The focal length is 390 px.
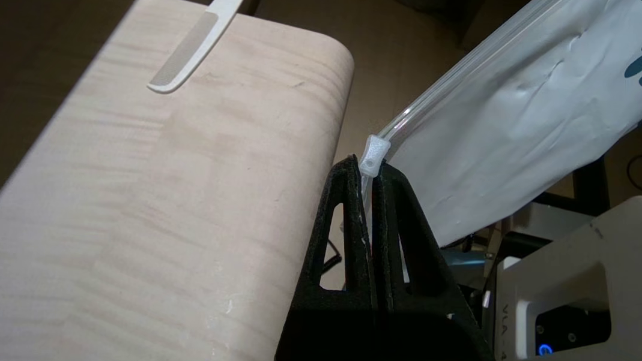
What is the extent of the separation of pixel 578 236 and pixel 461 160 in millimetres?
272

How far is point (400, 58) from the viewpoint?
1.48 m

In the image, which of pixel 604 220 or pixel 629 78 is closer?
pixel 629 78

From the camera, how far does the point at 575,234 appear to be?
1.145 feet

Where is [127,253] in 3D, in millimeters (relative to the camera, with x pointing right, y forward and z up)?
(-128, 258, -49)

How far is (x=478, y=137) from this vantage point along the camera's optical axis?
0.15 meters

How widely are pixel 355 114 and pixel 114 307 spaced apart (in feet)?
3.78

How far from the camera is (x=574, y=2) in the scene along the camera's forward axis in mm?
139

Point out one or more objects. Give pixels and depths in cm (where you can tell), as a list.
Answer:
- table (155, 204): 27.6 cm
- comb (201, 35): 35.5 cm
- small white zip slider (375, 156)

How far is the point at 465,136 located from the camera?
0.14 metres

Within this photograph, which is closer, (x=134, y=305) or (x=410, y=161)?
(x=410, y=161)

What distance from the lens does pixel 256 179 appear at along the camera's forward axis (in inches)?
11.66

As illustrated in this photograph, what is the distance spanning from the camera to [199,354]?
234 mm

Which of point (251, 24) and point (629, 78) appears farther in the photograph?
point (251, 24)

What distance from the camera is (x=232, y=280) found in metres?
0.26

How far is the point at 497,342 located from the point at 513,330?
0.04m

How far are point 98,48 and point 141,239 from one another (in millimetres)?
186

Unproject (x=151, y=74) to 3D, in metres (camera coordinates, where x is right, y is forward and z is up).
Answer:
(-0.143, 0.332, 0.090)
